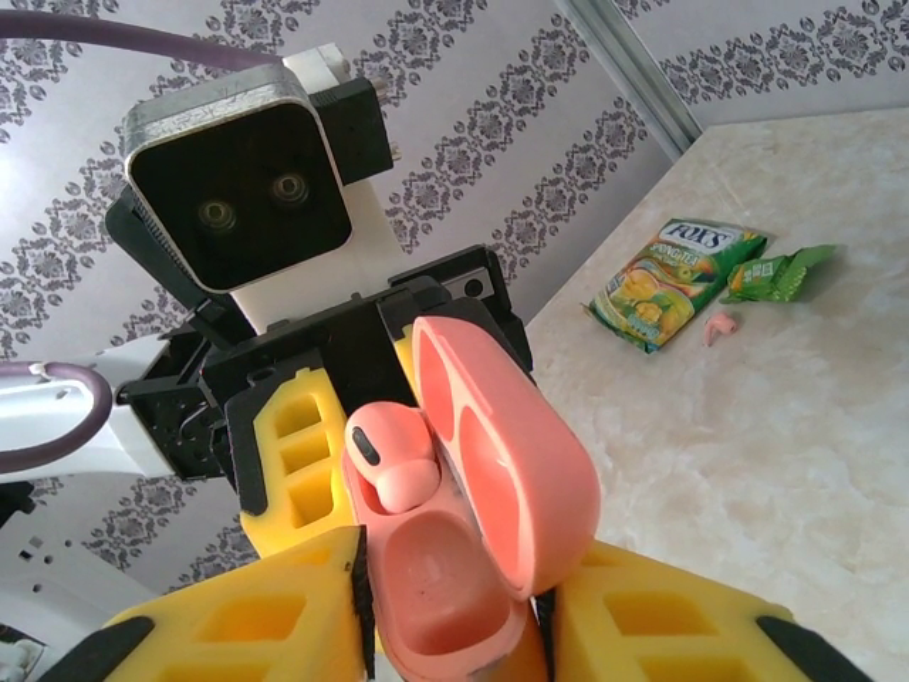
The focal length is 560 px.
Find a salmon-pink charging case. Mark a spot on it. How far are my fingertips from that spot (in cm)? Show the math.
Where the fingertips would meet: at (458, 558), depth ≈ 9.3 cm
Salmon-pink charging case: at (459, 561), depth ≈ 8.2 cm
Forward = object depth − fingertip depth = 8.2 − 9.3 = -1.1 cm
Right of the fingertips ≈ 0.0 cm
Down from the fingertips ≈ -0.4 cm
Distance = √(forward² + right² + down²) = √((-1.1)² + 0.0² + (-0.4)²) = 1.2 cm
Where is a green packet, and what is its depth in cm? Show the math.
Position in the image: (679, 270)
Edges: (615, 331), (728, 225)
Size in the image = √((728 − 615)² + (331 − 225)²) = 155 px
Real size ≈ 14.7 cm
Depth = focal length × real size / size in the image = 560 × 14.7 / 155 = 53.1 cm
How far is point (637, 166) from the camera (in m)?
0.78
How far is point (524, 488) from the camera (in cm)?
6.7
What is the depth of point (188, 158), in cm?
11.7
